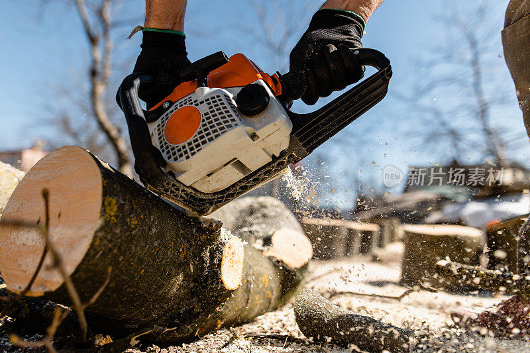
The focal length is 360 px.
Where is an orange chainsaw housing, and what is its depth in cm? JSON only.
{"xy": [227, 79], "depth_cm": 54.6}
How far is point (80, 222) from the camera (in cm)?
42.0
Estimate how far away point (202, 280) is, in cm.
59.7
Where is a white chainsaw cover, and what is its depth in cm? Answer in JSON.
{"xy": [222, 139], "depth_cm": 47.2}
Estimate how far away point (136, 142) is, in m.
0.476
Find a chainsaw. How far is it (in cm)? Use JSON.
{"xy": [232, 128], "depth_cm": 47.3}
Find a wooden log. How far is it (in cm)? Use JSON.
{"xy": [347, 326], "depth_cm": 67.9}
